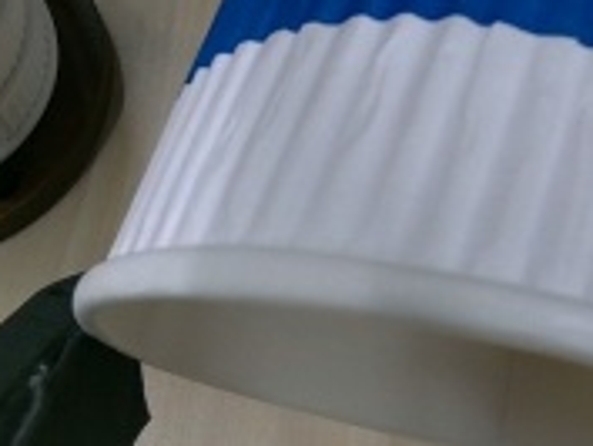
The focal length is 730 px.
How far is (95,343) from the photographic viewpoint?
83mm

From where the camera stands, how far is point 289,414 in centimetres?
18.1

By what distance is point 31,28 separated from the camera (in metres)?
0.189

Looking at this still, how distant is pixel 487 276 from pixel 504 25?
20 millimetres

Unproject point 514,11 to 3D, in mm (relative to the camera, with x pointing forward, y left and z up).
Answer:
(56, -17, 16)

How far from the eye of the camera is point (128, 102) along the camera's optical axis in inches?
8.49

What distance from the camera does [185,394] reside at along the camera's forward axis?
0.184 m

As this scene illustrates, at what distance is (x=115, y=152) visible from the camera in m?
0.210

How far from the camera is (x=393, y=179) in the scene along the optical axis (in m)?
0.053

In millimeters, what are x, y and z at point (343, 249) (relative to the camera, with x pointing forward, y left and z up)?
(52, -3, -2)

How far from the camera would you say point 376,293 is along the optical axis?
0.165 ft

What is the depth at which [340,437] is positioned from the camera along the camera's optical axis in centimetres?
17.9

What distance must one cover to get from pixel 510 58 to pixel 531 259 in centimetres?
1.6

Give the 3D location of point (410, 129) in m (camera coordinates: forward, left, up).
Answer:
(0.054, -0.009, 0.007)
